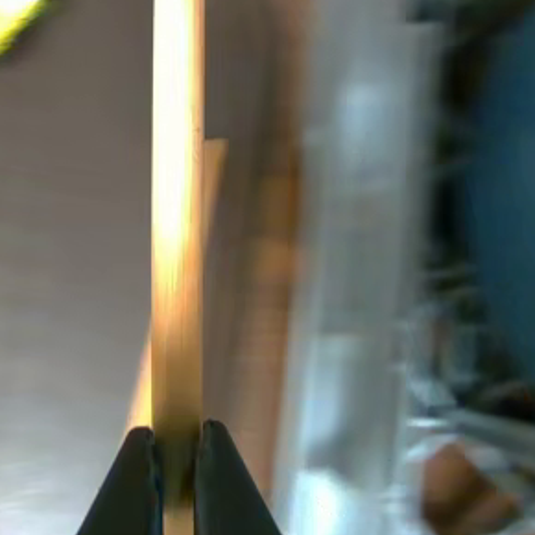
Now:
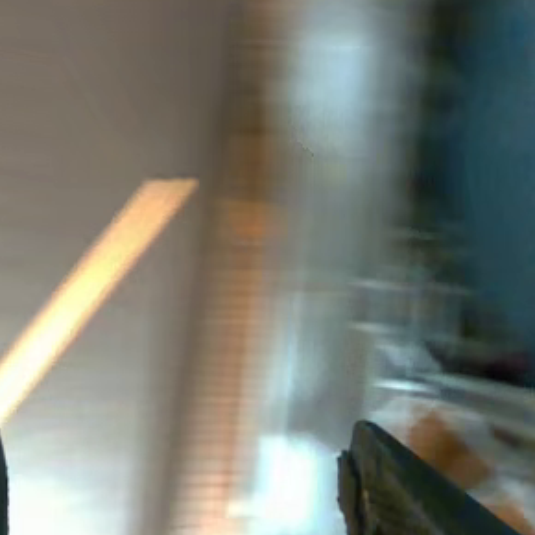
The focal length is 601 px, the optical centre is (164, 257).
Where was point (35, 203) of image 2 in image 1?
[74, 242]
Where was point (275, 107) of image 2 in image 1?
[307, 153]
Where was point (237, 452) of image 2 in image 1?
[274, 490]
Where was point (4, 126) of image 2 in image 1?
[44, 167]
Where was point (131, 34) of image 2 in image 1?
hidden
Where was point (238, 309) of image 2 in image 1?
[272, 348]
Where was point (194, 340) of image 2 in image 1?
[229, 379]
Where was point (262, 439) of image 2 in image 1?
[296, 479]
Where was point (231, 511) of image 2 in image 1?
out of view
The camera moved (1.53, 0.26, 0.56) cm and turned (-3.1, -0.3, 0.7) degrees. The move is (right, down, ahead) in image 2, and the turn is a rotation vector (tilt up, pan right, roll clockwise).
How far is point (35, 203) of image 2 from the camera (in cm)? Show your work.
Same point in image 1: (74, 242)
Lens distortion: small
With the camera's turn undone = (74, 242) rotated by (3.1, 0.3, -0.7) degrees = (77, 210)
Shift in x = 77 - 35 = 42 px
Pixels from centre = 77 - 164 = -87 px
Depth = (focal length * move right - pixels from centre * move ahead) / shift = (601 * 1.53 - (-87) * 0.56) / 42 = (919.53 - (-48.72)) / 42 = 968.25 / 42 = 23.1 cm
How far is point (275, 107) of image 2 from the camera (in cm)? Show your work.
Same point in image 1: (307, 153)
Lens distortion: small
With the camera's turn undone = (307, 153) rotated by (3.1, 0.3, -0.7) degrees = (310, 117)
Shift in x = 310 - 275 = 35 px
Pixels from centre = 310 - 164 = 146 px
Depth = (focal length * move right - pixels from centre * move ahead) / shift = (601 * 1.53 - 146 * 0.56) / 35 = (919.53 - 81.76) / 35 = 837.77 / 35 = 23.9 cm
